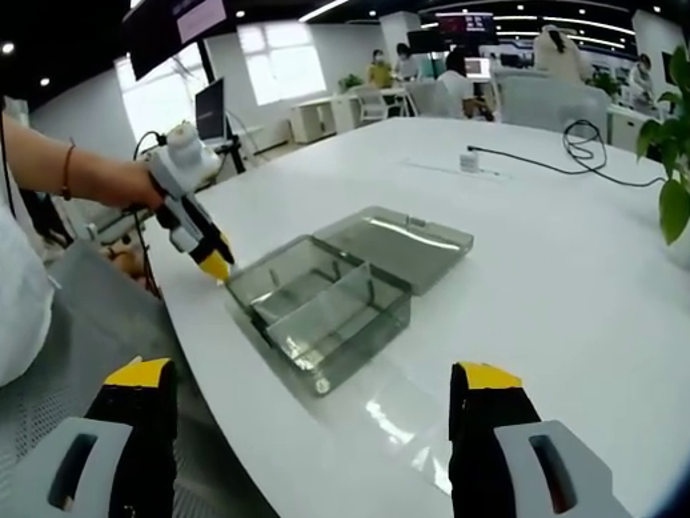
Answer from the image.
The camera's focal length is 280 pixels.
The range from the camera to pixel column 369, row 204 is 49.0 cm.
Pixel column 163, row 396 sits 10.2 cm from the camera.
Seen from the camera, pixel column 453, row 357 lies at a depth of 22.0 cm.
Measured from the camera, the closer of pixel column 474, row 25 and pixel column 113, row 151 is pixel column 474, row 25.
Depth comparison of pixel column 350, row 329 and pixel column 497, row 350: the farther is pixel column 350, row 329.
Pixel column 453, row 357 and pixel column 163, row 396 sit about 21.4 cm from each other.
